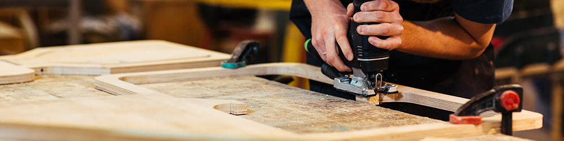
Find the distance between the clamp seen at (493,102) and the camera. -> Approximately 165.2 cm
